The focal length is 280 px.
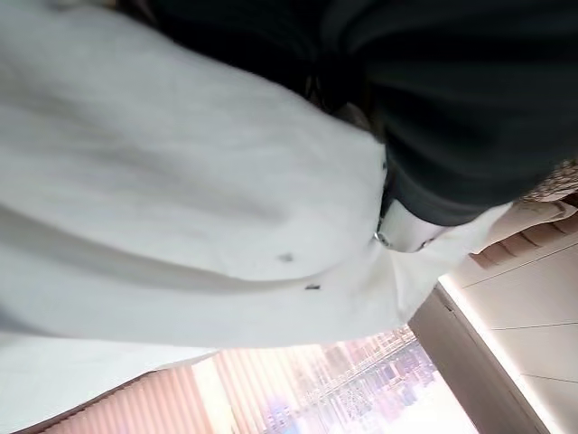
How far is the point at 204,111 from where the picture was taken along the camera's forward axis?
0.08m

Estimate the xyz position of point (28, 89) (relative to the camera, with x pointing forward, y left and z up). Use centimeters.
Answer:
(7.3, 7.0, 3.8)

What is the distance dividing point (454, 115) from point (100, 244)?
0.370ft

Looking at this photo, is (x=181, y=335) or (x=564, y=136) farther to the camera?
(x=181, y=335)

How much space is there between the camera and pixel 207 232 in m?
0.10

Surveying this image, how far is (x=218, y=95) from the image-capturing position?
0.08m

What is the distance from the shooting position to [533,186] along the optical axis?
86 mm

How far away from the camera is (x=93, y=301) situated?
9.9 centimetres

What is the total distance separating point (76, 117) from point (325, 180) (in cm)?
7.5

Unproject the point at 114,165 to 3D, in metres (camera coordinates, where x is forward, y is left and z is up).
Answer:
(0.083, 0.053, 0.020)

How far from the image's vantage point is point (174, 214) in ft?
0.30

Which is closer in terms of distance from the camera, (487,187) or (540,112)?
(540,112)

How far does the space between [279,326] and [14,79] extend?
117mm

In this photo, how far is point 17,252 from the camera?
0.09 m

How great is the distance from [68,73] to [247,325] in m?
0.10

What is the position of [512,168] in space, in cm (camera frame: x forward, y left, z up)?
(7.7, -5.9, 1.8)

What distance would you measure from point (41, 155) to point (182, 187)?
0.04 m

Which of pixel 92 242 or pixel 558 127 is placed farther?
pixel 92 242

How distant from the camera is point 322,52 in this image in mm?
81

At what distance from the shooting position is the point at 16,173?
78 mm

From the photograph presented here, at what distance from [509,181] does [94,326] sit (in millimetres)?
145
